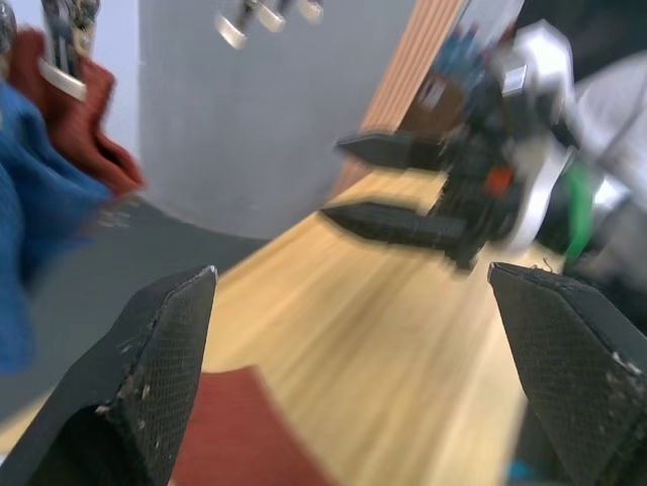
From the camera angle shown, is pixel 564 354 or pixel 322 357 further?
pixel 322 357

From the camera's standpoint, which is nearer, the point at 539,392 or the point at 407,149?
the point at 539,392

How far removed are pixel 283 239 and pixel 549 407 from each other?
0.33 metres

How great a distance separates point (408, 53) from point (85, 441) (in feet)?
1.62

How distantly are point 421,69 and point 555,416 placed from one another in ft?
1.53

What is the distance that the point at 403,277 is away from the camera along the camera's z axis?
417 mm

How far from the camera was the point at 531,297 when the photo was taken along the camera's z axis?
3.41 inches

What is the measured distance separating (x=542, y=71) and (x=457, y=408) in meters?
0.27

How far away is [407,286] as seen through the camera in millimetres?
411

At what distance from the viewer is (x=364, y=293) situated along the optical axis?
15.16 inches

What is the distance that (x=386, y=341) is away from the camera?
356 millimetres

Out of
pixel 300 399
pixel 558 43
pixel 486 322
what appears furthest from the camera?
pixel 486 322

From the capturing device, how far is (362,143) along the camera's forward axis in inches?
9.55

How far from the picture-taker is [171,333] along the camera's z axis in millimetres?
72

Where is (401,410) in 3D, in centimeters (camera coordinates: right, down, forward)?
(6.3, 13.6, 31.7)

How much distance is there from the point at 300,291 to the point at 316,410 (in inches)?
4.20

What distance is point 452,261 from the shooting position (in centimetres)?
21.1

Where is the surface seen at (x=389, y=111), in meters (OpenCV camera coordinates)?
(0.086, -0.167, 0.510)

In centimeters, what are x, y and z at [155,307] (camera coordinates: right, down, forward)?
(-3.1, 1.2, 7.2)

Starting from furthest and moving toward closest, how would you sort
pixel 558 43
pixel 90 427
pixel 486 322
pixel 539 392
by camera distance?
pixel 486 322, pixel 558 43, pixel 539 392, pixel 90 427

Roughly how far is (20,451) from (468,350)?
38.4 centimetres

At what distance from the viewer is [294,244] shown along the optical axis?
15.60 inches
